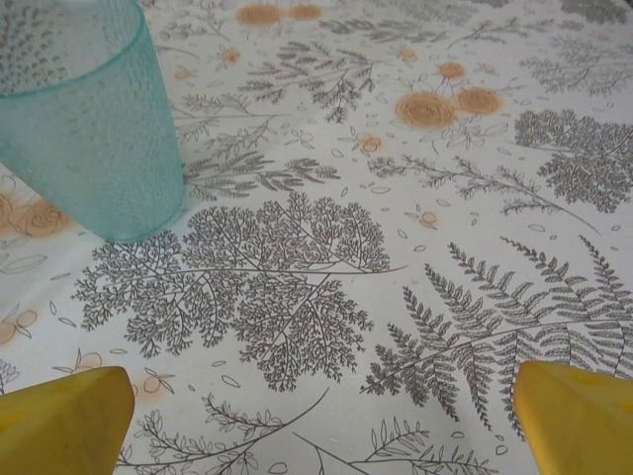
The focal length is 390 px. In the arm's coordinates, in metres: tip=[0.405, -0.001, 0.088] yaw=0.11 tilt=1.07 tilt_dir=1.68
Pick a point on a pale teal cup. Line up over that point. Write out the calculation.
Pale teal cup: at (89, 133)
Spot straight below the gripper: (322, 437)
Offset right in the picture ≈ -0.081 m
Offset up in the picture ≈ 0.083 m
Picture right, in the arm's axes = (cos(yaw), sin(yaw)) = (cos(0.11), sin(0.11)) = (0.994, 0.110)
Picture up, in the arm's axes = (-sin(yaw), cos(yaw)) = (-0.110, 0.994)
Move = offset right * picture right + offset up * picture up = -0.081 * (0.994, 0.110) + 0.083 * (-0.110, 0.994) = (-0.090, 0.074) m
New position = tip + move = (0.405, -0.001) + (-0.090, 0.074) = (0.315, 0.073) m
Length of the move = sqrt((-0.090)^2 + 0.074^2) = 0.117 m
Lined up before moving (within 0.02 m)? 0.117 >= 0.02, so no
